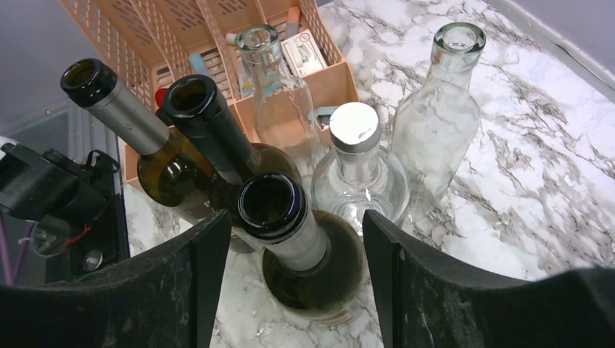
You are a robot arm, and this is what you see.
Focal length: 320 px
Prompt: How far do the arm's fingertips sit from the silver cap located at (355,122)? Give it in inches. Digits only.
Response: 3.2

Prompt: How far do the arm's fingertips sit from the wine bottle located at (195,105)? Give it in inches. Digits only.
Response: 3.0

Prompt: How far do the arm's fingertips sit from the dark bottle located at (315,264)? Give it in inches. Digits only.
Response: 1.6

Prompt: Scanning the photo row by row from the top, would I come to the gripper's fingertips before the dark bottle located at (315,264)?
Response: yes

